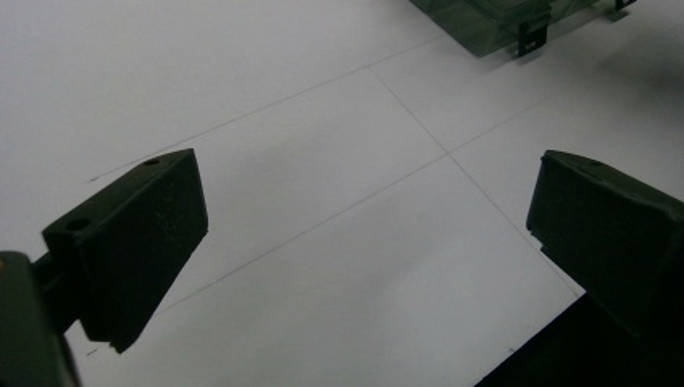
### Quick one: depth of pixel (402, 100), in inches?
9.7 in

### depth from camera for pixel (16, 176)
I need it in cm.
20.0 cm

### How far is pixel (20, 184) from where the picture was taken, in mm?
197 mm

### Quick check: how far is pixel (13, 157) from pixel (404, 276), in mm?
237 mm

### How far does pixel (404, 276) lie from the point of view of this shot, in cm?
18.4 cm

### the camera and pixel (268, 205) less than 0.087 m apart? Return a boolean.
false

